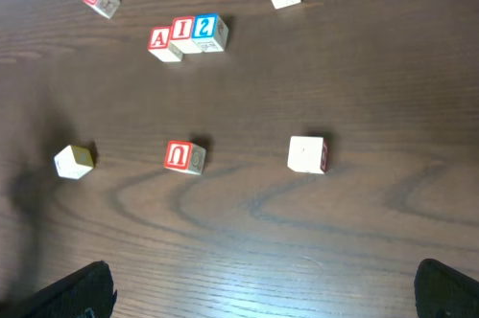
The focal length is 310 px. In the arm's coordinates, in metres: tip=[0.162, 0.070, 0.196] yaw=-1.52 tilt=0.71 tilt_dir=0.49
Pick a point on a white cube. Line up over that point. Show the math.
White cube: at (307, 153)
Where the gripper would land: (339, 252)
Offset right in the image ≈ -0.021 m
Offset up in the image ≈ 0.088 m
Image right, in the arm's axes = (cos(yaw), sin(yaw)) = (cos(-1.52), sin(-1.52)) = (0.051, -0.999)
Image up, in the arm's axes = (-sin(yaw), cos(yaw)) = (0.999, 0.051)
Move = offset right × image right + offset up × image up = -0.021 × (0.051, -0.999) + 0.088 × (0.999, 0.051) = (0.087, 0.025) m
Goal = tip + move = (0.162, 0.070) + (0.087, 0.025) = (0.249, 0.095) m
Length of the move = √(0.087² + 0.025²) = 0.091 m
Lined up to begin with (within 0.02 m)? 0.091 ≥ 0.02, so no
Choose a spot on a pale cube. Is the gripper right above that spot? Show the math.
Pale cube: at (209, 36)
Where the gripper would land: (339, 252)
Offset right in the image ≈ -0.124 m
Offset up in the image ≈ 0.231 m
Image right, in the arm's axes = (cos(yaw), sin(yaw)) = (cos(-1.52), sin(-1.52)) = (0.051, -0.999)
Image up, in the arm's axes = (-sin(yaw), cos(yaw)) = (0.999, 0.051)
Move = offset right × image right + offset up × image up = -0.124 × (0.051, -0.999) + 0.231 × (0.999, 0.051) = (0.224, 0.136) m
Goal = tip + move = (0.162, 0.070) + (0.224, 0.136) = (0.386, 0.206) m
Length of the move = √(0.224² + 0.136²) = 0.262 m
Lined up (within 0.02 m)? 0.262 ≥ 0.02, so no
